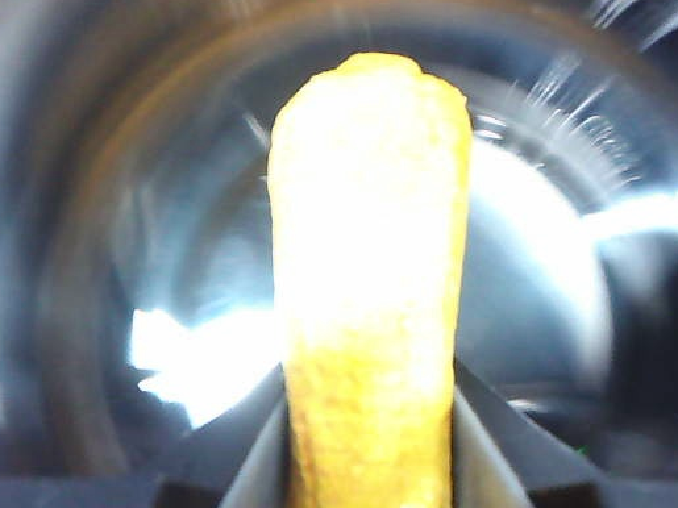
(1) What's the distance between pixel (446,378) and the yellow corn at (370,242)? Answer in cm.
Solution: 2.9 cm
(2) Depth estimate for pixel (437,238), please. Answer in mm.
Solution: 97 mm
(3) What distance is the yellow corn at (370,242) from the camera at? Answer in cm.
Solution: 9.6 cm
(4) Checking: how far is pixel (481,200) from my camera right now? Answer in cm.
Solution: 21.5 cm
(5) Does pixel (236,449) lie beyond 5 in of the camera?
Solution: No
